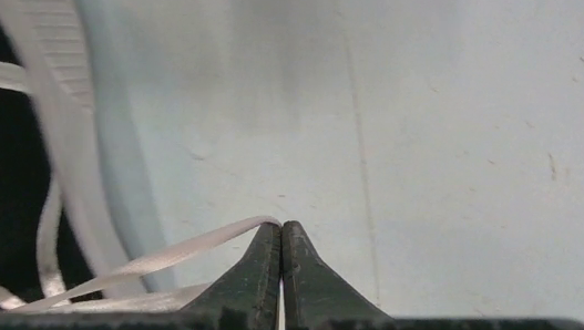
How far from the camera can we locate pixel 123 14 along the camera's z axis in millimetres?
188

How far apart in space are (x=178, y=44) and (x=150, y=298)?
0.099 meters

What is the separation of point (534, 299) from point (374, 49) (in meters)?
0.114

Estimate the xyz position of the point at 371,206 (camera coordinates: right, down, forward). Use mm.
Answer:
(31, 16, 187)

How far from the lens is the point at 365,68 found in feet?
0.584

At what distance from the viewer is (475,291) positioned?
18.6 centimetres

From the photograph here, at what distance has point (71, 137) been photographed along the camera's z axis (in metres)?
0.169

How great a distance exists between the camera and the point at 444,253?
7.30 inches

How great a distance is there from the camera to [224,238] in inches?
7.52

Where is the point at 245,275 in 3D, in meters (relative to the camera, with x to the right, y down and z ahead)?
(-0.010, 0.023, 0.100)

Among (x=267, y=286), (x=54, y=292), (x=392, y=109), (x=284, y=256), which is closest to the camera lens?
(x=267, y=286)

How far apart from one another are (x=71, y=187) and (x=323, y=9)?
11.0 cm

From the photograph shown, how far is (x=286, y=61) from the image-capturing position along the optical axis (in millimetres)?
182

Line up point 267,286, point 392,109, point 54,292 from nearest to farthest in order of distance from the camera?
1. point 267,286
2. point 54,292
3. point 392,109

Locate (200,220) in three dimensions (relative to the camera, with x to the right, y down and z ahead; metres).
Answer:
(-0.038, 0.023, 0.198)

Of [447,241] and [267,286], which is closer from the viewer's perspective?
[267,286]

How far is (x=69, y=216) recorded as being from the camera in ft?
0.522

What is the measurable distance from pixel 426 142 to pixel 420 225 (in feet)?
0.106

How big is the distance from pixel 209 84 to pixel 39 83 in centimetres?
6.1

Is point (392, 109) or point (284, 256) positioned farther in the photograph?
point (392, 109)

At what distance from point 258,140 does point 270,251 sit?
8.0 cm

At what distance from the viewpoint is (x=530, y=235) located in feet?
0.589
